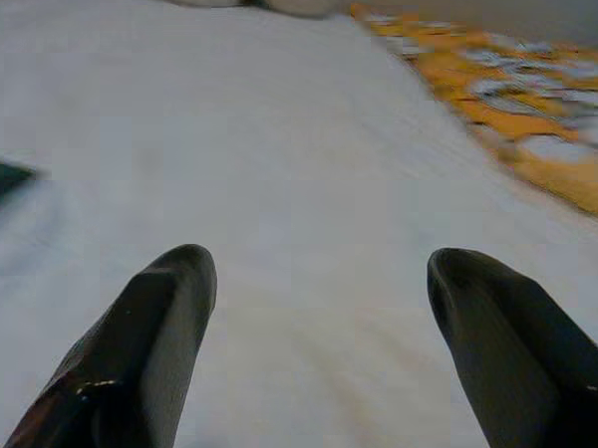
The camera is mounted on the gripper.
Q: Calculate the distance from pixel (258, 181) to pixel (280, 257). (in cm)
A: 9.4cm
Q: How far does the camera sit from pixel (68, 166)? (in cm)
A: 31.4cm
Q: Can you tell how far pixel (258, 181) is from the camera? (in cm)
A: 33.8cm
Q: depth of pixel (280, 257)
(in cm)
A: 26.7cm
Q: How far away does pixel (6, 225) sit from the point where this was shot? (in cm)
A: 25.2cm
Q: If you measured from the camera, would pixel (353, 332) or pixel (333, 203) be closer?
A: pixel (353, 332)
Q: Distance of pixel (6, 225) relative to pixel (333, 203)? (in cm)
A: 22.7cm
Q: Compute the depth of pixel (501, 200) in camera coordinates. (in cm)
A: 36.5cm
